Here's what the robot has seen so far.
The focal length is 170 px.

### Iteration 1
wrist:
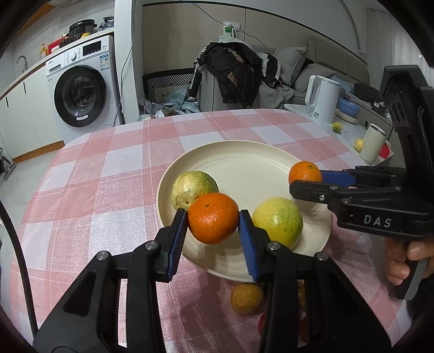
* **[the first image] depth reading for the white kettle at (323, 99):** 74.4cm.
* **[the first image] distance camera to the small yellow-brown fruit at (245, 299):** 11.0cm.

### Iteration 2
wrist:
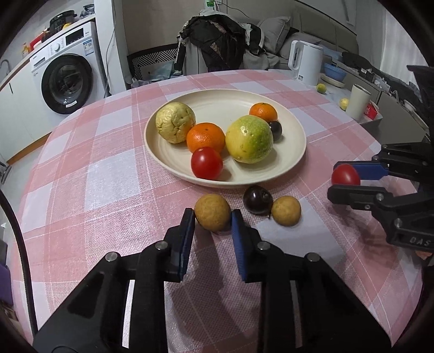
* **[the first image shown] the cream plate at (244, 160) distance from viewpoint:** 29.4cm.
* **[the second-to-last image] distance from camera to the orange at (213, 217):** 12.1cm.
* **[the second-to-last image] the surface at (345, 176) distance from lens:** 15.5cm.
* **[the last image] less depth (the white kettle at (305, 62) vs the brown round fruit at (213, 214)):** The brown round fruit.
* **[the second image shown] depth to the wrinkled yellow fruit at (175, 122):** 19.9cm.
